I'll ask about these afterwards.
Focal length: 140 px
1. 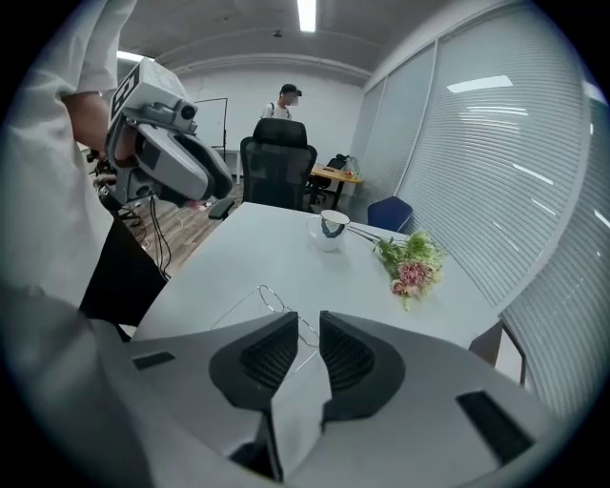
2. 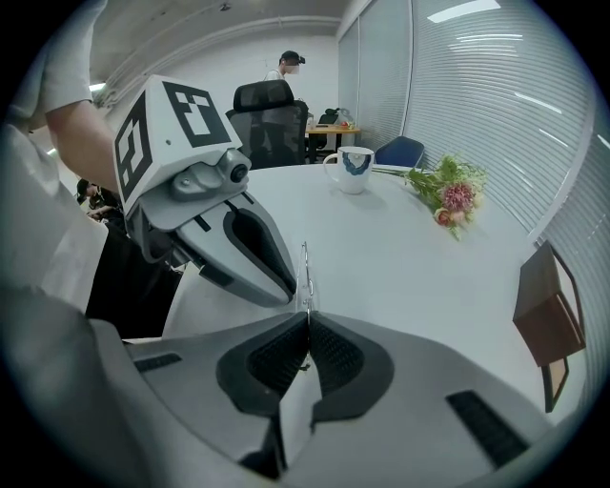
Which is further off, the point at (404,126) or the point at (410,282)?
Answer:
The point at (404,126), I'd say.
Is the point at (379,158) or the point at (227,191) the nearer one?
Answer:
Going with the point at (227,191).
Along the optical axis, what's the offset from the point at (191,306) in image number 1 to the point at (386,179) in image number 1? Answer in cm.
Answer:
It's 112.6 cm farther away.
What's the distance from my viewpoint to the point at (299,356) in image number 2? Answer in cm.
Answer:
That's 8.8 cm.
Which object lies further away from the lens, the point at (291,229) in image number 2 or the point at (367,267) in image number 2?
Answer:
The farther one is the point at (291,229) in image number 2.
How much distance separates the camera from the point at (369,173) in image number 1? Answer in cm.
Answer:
Depth: 175.2 cm.
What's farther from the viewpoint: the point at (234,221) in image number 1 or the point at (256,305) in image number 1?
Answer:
That's the point at (234,221) in image number 1.
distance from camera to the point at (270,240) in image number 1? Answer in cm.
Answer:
Roughly 36.7 cm from the viewpoint.
